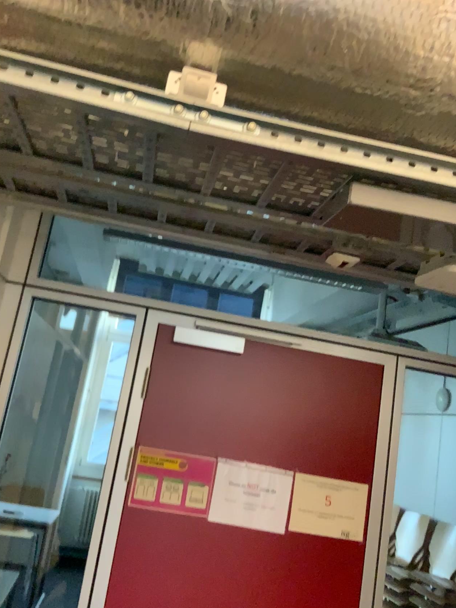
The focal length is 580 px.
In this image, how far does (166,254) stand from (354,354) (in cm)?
147

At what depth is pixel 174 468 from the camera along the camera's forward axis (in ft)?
7.17

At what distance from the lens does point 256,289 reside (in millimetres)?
3506

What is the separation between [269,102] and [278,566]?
5.55 ft

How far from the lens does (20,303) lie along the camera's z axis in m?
2.16

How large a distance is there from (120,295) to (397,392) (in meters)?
1.21

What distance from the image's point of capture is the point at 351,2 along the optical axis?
1.14 metres

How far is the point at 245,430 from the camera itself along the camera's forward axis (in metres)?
2.25

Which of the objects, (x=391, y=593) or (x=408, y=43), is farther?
(x=391, y=593)

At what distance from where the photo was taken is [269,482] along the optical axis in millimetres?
2231

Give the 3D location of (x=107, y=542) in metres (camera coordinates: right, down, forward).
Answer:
(-0.43, 0.85, 2.09)

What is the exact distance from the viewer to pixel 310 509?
7.34 feet

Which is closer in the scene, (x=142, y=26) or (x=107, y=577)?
(x=142, y=26)

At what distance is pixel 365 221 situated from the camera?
1.32m

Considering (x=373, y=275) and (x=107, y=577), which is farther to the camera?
(x=107, y=577)

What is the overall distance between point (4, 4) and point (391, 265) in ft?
4.01

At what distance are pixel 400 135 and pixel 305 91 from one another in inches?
9.7

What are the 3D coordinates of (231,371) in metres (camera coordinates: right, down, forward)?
(0.02, 0.26, 2.29)

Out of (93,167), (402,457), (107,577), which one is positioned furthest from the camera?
(402,457)

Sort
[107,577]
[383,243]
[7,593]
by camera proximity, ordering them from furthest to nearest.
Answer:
[7,593] → [107,577] → [383,243]

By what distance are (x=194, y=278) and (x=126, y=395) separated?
1.34 m

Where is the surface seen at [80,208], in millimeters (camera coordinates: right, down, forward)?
(-463, -300, 1806)

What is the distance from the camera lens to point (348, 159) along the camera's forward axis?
1189 mm
